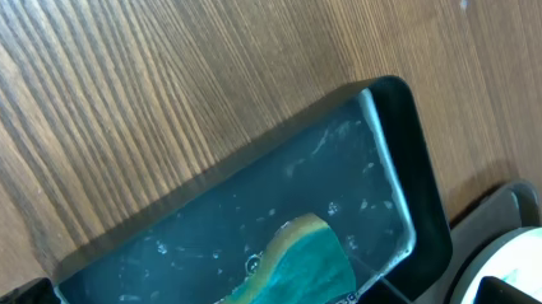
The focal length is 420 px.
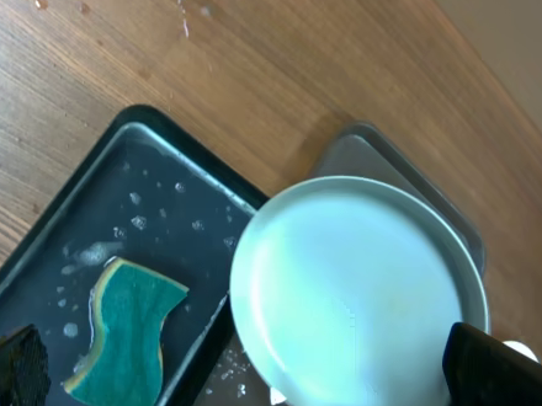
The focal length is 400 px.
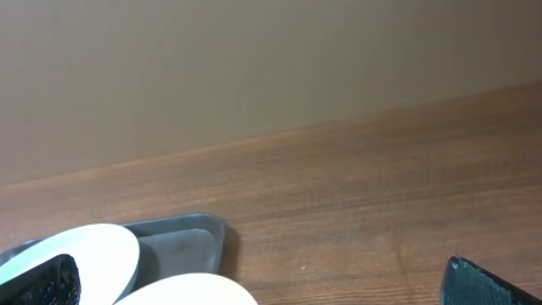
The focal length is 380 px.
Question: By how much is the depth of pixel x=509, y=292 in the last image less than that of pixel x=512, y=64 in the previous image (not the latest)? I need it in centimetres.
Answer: 49.1 centimetres

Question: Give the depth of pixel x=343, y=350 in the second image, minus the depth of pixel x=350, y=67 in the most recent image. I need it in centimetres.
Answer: -28.7 centimetres

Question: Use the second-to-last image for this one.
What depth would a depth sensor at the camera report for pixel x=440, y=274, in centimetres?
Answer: 28.5 centimetres

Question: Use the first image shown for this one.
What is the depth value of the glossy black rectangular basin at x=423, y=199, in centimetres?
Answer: 33.6 centimetres

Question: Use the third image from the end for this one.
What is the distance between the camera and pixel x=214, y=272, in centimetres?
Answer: 28.7 centimetres

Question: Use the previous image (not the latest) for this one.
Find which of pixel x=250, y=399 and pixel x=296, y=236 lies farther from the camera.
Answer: pixel x=250, y=399

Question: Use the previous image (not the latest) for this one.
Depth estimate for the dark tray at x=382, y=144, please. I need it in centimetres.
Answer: 47.5 centimetres

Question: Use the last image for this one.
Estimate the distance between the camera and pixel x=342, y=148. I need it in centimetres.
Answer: 53.2 centimetres

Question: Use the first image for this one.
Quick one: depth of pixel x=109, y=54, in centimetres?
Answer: 23.4 centimetres

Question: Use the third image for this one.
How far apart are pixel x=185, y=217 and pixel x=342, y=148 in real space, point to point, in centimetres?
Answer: 23.4 centimetres

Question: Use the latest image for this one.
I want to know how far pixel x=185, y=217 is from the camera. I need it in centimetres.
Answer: 44.2 centimetres

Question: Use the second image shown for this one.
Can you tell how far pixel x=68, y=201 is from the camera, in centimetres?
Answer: 31.8 centimetres

